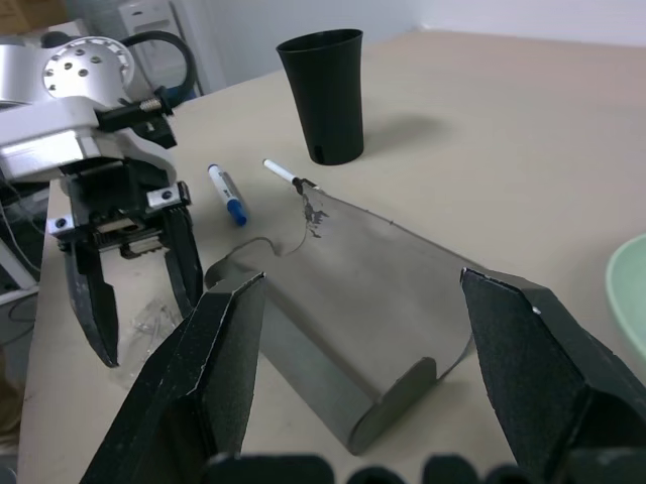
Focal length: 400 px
Q: In the actual world, the spot at pixel x=128, y=150 is how far from the spot at pixel x=284, y=217?
A: 13.9 cm
Q: So how far away from us is the case seen at x=343, y=292 in this picture?
A: 25.0 cm
Q: I'd like to know the distance between the spot at pixel x=227, y=189 and the case seen at x=343, y=292.
A: 16.4 cm
Q: Say which is nearer to the lens: the spot at pixel x=158, y=158 or the spot at pixel x=245, y=357.
A: the spot at pixel x=245, y=357
Q: whats closer to the camera the spot at pixel x=227, y=189 or the spot at pixel x=128, y=150
A: the spot at pixel x=128, y=150
Q: What's the range from the camera to the spot at pixel x=238, y=194?
A: 37.4 cm
Q: What's the camera depth reading for the spot at pixel x=395, y=144?
A: 40.9 cm
